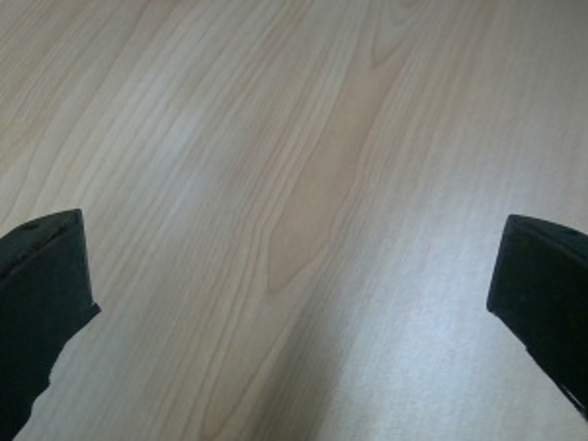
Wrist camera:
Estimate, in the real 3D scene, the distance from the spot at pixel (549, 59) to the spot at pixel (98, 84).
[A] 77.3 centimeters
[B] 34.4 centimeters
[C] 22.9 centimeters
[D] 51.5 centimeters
C

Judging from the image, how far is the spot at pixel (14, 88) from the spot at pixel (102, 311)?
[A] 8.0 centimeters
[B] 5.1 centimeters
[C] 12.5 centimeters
C

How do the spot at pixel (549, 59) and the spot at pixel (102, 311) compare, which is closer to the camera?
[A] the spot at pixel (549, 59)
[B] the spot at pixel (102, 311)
B

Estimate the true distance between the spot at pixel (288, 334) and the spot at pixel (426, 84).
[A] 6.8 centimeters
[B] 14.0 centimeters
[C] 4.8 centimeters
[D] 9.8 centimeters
B

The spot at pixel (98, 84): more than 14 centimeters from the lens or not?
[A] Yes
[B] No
A

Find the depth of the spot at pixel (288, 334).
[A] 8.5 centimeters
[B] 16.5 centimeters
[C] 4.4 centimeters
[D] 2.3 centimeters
B

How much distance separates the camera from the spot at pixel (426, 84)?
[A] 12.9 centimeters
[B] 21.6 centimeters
B

